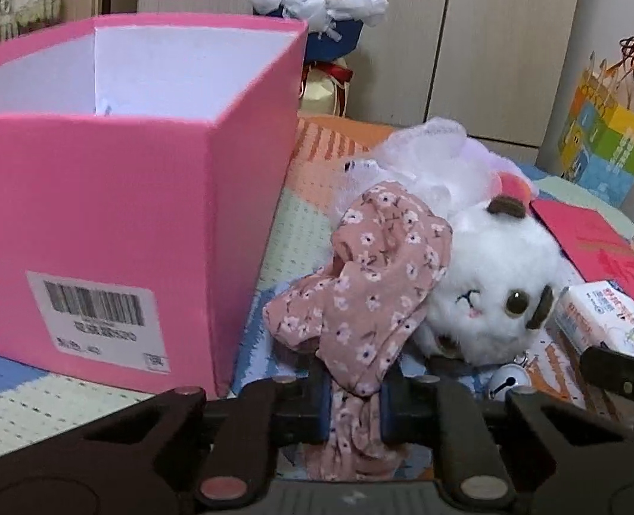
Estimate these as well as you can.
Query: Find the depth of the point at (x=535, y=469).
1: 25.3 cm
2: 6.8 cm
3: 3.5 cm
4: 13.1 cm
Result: 2
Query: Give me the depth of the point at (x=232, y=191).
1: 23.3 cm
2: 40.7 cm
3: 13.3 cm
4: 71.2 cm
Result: 3
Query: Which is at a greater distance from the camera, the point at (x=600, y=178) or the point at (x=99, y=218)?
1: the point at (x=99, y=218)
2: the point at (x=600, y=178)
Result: 2
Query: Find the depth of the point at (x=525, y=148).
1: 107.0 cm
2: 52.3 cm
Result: 1
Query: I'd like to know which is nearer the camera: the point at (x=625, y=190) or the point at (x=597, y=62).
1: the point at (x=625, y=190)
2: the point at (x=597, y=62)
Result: 1
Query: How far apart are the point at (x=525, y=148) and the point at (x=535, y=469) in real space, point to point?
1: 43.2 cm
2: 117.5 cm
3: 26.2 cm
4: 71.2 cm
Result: 2
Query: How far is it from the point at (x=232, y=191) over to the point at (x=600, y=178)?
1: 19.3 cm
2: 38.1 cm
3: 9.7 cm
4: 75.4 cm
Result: 4
